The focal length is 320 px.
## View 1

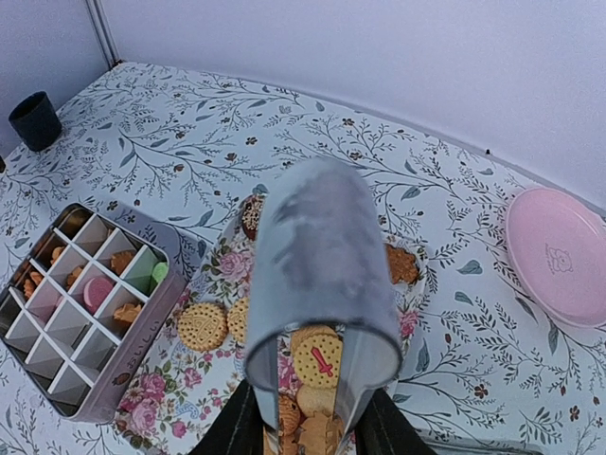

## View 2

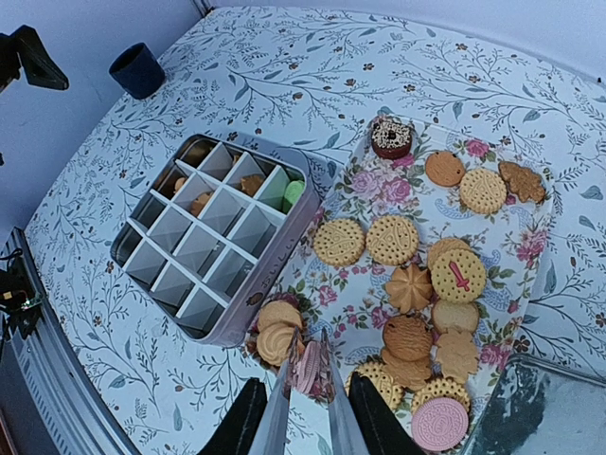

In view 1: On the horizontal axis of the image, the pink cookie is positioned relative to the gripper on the left.
